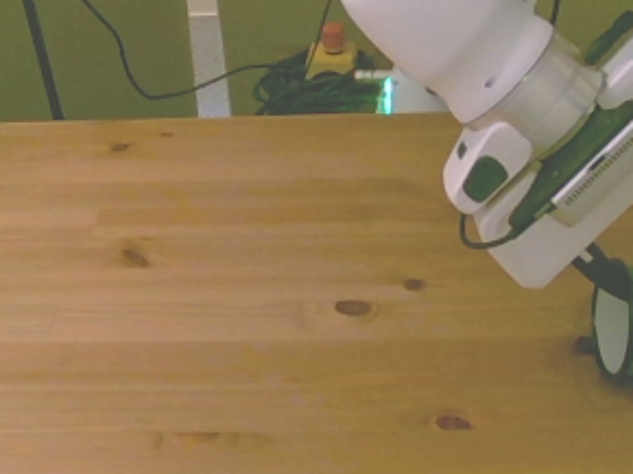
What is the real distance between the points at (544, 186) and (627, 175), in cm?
5.4
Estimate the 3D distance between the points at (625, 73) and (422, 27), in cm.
14.0
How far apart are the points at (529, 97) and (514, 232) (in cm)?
10.4
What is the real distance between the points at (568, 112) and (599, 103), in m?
0.03
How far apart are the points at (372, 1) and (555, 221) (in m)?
0.20
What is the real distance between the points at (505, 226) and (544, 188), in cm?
3.7
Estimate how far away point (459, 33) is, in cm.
52.5
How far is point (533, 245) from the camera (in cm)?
59.2
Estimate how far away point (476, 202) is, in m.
0.57
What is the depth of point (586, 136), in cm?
55.4
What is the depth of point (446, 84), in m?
0.55
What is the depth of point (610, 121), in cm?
56.5
